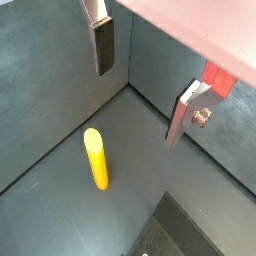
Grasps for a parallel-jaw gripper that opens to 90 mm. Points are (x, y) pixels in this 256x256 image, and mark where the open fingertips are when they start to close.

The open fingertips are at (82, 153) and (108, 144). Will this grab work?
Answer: Yes

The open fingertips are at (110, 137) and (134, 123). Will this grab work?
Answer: No

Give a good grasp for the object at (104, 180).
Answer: [[81, 160], [110, 149]]

